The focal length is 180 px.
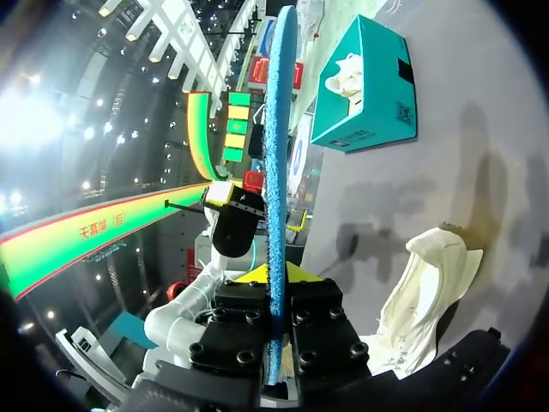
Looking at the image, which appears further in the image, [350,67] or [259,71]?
[259,71]

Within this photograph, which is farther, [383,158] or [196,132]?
[196,132]

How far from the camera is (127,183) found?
4.50 m

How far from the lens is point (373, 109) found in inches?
10.16

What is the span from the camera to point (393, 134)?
31.0 cm

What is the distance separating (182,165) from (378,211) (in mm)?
8276

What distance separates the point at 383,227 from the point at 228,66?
9.44 meters

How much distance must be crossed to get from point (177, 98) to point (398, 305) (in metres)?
8.17

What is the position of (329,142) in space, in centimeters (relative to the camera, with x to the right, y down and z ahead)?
(15.8, -17.0, 52.6)

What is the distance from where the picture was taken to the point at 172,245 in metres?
6.71

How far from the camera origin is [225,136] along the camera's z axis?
24.635 ft

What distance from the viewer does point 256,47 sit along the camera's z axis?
6273mm

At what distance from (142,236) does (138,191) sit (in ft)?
5.45

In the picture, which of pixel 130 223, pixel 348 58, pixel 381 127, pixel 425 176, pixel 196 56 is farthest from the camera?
pixel 196 56

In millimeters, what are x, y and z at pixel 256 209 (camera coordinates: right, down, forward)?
(-33, 17, 276)

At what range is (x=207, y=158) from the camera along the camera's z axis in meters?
7.32

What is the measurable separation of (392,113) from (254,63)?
832.9 centimetres

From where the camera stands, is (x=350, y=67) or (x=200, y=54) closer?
(x=350, y=67)

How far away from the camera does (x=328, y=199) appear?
0.76m

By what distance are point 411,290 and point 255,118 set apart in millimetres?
7862

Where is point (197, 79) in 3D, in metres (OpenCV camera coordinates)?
(-3.554, -5.204, 6.215)

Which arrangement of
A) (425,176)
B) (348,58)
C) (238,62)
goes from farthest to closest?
(238,62) > (348,58) > (425,176)

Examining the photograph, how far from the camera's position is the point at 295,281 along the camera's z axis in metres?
0.09
